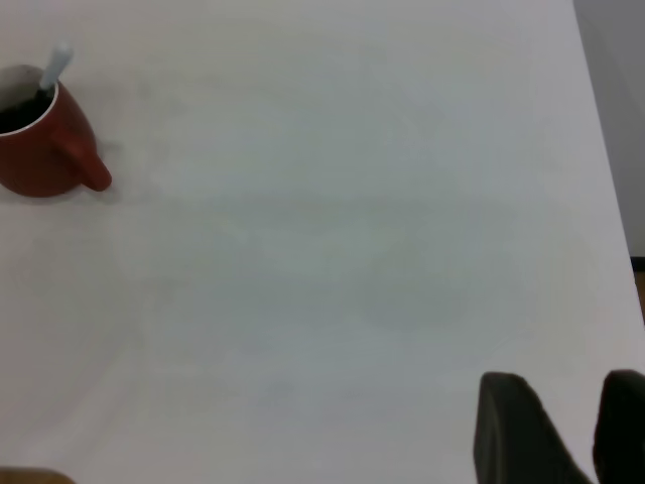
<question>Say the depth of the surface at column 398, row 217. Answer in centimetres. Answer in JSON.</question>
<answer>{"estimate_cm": 55.9}</answer>
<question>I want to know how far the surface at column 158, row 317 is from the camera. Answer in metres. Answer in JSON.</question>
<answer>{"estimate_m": 0.510}</answer>
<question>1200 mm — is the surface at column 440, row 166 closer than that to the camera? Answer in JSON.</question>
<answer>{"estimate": true}</answer>
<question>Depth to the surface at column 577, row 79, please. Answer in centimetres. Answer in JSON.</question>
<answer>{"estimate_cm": 64.4}</answer>
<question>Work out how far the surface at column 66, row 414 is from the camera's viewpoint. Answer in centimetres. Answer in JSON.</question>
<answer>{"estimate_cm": 47.1}</answer>
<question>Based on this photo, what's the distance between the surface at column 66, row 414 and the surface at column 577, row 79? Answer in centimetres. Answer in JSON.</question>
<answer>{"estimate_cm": 57.9}</answer>
